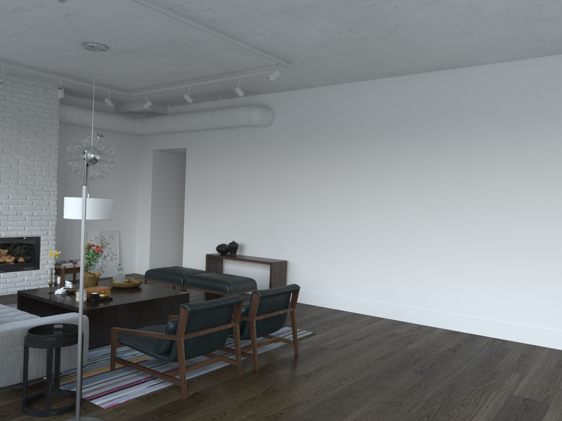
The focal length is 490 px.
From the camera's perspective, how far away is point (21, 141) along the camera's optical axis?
7235mm

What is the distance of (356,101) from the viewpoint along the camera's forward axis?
22.3 feet

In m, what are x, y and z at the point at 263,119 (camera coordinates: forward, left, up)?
(7.52, 0.27, 1.41)

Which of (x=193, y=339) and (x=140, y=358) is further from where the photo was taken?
(x=140, y=358)

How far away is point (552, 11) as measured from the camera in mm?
4203

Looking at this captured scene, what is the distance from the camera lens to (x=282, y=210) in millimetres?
7539

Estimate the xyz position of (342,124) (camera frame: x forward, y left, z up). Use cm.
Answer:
(694, -87, 122)

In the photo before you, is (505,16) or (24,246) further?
(24,246)

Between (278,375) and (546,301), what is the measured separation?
3.22 meters

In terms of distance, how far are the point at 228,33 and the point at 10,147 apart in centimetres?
409

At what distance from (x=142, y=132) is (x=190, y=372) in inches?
234

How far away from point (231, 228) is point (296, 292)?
3.56m

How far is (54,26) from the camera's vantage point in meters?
5.02

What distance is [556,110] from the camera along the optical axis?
535cm

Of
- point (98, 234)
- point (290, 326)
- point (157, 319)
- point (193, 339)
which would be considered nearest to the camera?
point (193, 339)

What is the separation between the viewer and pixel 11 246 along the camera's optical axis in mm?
7184

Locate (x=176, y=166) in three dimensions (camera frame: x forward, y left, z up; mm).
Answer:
(9898, 2126, 899)

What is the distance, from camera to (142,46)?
559cm

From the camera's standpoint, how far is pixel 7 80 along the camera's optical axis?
703 centimetres

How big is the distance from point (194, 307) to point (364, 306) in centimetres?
358

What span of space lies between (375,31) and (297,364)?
10.9ft

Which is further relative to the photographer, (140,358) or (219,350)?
(219,350)

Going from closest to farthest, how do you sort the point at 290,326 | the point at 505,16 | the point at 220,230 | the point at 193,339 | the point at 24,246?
1. the point at 193,339
2. the point at 505,16
3. the point at 290,326
4. the point at 24,246
5. the point at 220,230
